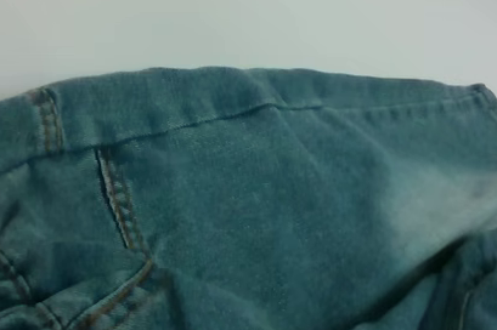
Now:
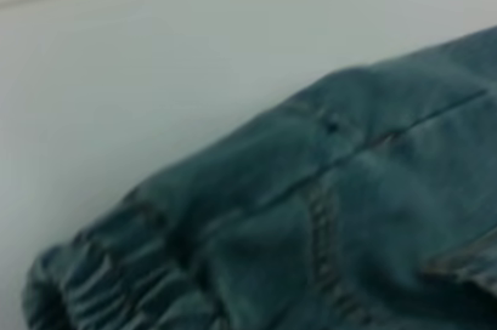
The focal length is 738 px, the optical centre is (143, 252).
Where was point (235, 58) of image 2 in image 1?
out of view
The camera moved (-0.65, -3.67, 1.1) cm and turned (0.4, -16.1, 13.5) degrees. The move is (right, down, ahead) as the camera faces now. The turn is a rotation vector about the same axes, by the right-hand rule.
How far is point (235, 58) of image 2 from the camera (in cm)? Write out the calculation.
In image 1: out of view, so can't triangulate
Depth ≈ 35.1 cm
